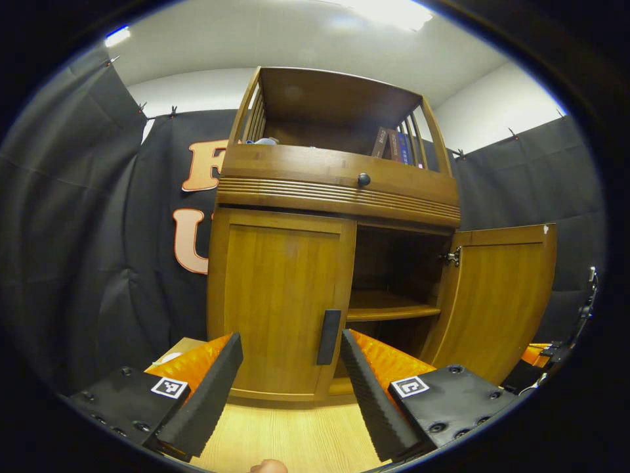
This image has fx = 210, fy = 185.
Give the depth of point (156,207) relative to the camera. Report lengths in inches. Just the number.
31.7

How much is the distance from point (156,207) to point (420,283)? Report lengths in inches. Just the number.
45.6

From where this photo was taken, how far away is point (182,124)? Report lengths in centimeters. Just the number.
86.4

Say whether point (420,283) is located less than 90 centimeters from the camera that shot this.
Yes.

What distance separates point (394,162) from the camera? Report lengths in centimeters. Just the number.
43.6

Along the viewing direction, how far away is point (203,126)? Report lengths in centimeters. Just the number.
89.7

